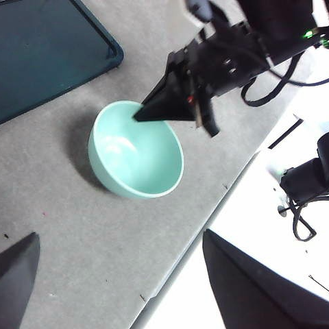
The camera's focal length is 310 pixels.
<question>If I wanted my jaws lined up with the dark flat tray seen at 15,48, how far would I slide sideways (mm)? Reply in plain English.</question>
<answer>For the dark flat tray seen at 15,48: 139 mm left.</answer>
<question>In the end effector's frame, where vertically is the dark flat tray seen at 15,48 compared with the gripper's line of pointing (mm)? Reply in plain English.</question>
<answer>Go 71 mm up.</answer>
<question>Please find the distance between the bowl seen at 134,154 and the gripper's fingertips. Use mm. Reply in plain English.</question>
<answer>About 296 mm straight-line.</answer>
